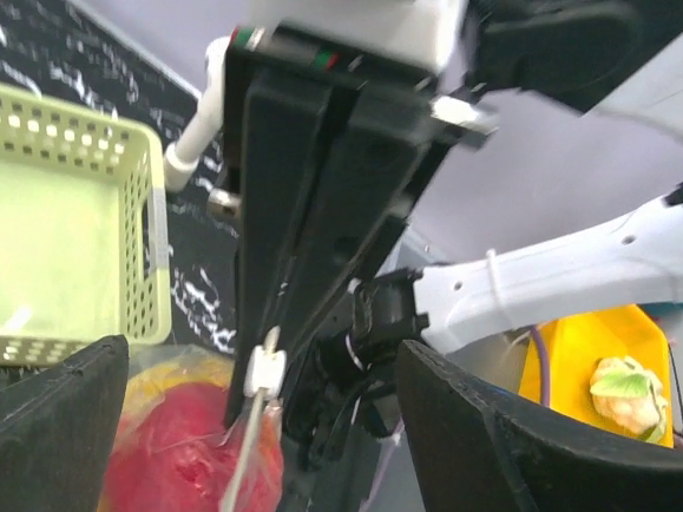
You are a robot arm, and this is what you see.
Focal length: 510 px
Prompt: Is the red fruit seen at 170,472 less than 4.7 centimeters from where the fingers end? Return a boolean.
Response: False

